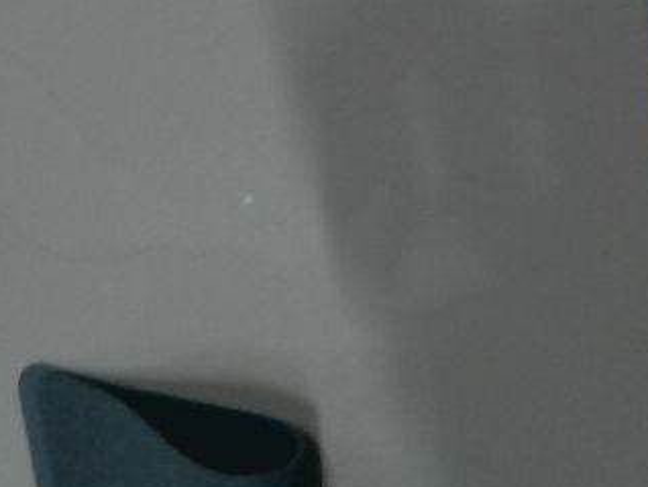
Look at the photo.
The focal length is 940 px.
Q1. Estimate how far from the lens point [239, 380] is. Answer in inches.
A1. About 9.7 inches.

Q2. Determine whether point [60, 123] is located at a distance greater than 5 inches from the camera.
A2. Yes.

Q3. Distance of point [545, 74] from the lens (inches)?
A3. About 7.2 inches.

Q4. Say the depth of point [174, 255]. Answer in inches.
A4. About 9.5 inches.

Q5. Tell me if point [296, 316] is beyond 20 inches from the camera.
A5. No.

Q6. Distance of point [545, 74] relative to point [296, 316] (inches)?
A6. About 3.4 inches.

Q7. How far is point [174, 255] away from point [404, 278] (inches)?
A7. About 2.5 inches.

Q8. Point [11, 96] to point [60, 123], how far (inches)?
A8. About 0.6 inches.

